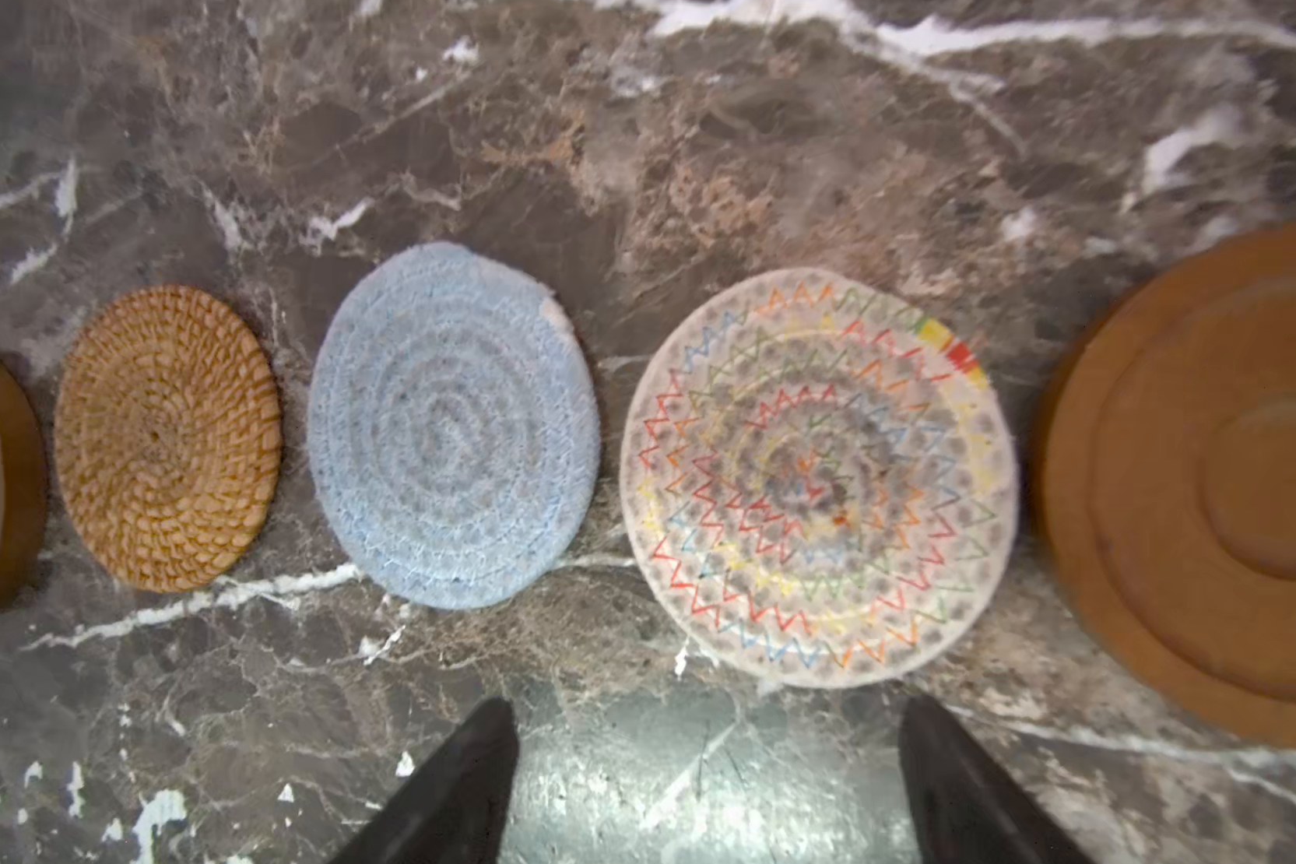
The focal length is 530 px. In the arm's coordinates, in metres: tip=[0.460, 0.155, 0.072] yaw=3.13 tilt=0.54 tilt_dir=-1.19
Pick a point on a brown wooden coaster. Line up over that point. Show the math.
Brown wooden coaster: at (1247, 438)
Where the gripper would land: (741, 625)
Error right in the picture ≈ 0.116 m
Error up in the picture ≈ 0.047 m
Picture right, in the arm's axes = (cos(yaw), sin(yaw)) = (cos(3.13), sin(3.13)) = (-1.000, 0.012)
Picture up, in the arm's axes = (-sin(yaw), cos(yaw)) = (-0.012, -1.000)
Move = error right * picture right + error up * picture up = 0.116 * (-1.000, 0.012) + 0.047 * (-0.012, -1.000) = (-0.117, -0.046) m
New position = tip + move = (0.460, 0.155) + (-0.117, -0.046) = (0.343, 0.109) m
Length of the move = sqrt((-0.117)^2 + (-0.046)^2) = 0.126 m
Lined up before moving (within 0.02 m)? 0.126 >= 0.02, so no
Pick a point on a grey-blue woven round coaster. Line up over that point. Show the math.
Grey-blue woven round coaster: at (453, 399)
Where the gripper would land: (741, 625)
Error right in the picture ≈ -0.091 m
Error up in the picture ≈ 0.061 m
Picture right, in the arm's axes = (cos(yaw), sin(yaw)) = (cos(3.13), sin(3.13)) = (-1.000, 0.012)
Picture up, in the arm's axes = (-sin(yaw), cos(yaw)) = (-0.012, -1.000)
Move = error right * picture right + error up * picture up = -0.091 * (-1.000, 0.012) + 0.061 * (-0.012, -1.000) = (0.090, -0.062) m
New position = tip + move = (0.460, 0.155) + (0.090, -0.062) = (0.550, 0.093) m
Length of the move = sqrt(0.090^2 + (-0.062)^2) = 0.109 m
Lined up before moving (within 0.02 m)? 0.109 >= 0.02, so no
